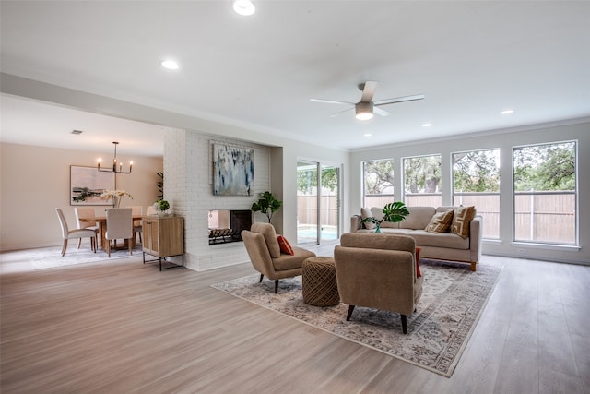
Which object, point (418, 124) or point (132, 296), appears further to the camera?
point (418, 124)

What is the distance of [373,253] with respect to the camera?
2379 mm

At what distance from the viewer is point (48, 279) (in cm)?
422

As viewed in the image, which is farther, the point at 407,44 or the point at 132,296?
the point at 132,296

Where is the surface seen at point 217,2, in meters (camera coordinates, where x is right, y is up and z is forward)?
(-0.56, 1.39, 2.00)

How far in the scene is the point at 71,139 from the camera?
6.37 meters

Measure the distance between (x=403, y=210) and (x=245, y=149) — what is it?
127 inches

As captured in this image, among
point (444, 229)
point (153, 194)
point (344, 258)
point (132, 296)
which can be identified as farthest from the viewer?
point (153, 194)

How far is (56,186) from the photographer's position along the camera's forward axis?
7.30 meters

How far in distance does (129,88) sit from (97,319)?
2703 millimetres

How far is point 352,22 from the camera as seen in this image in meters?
2.24

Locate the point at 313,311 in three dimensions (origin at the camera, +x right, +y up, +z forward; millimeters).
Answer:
(198, -1196, 2928)

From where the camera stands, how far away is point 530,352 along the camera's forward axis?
2115 mm

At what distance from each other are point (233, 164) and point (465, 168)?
16.5ft

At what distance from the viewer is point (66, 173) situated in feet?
24.5

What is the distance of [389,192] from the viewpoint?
7.38 m

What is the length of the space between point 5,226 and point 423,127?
972 centimetres

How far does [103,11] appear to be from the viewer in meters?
2.10

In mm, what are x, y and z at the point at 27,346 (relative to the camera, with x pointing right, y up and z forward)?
(-2171, -1211, 2268)

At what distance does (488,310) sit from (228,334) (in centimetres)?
266

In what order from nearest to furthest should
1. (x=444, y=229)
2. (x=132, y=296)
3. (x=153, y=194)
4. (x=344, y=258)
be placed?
(x=344, y=258)
(x=132, y=296)
(x=444, y=229)
(x=153, y=194)

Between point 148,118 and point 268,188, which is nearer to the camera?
point 148,118

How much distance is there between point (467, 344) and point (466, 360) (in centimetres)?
27
